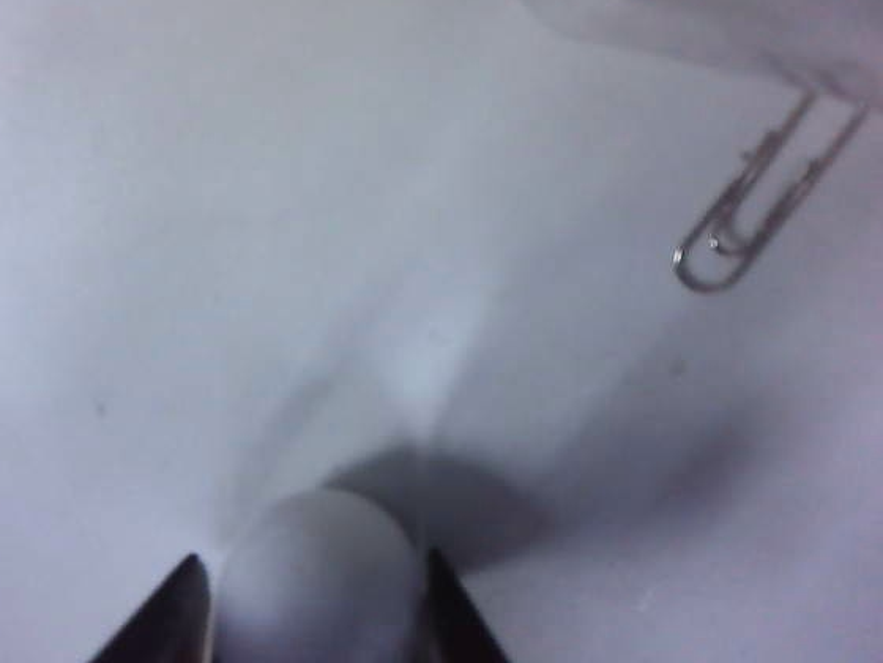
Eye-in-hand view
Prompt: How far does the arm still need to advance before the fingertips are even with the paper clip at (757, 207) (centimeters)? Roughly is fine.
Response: Around 2 centimeters to go.

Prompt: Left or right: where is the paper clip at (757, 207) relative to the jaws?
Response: The paper clip at (757, 207)? right.

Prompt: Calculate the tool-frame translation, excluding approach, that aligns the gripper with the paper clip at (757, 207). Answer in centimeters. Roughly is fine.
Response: You'd move 5 centimeters to the right and 4 centimeters up.

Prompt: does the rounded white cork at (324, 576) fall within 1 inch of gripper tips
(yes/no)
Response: Yes

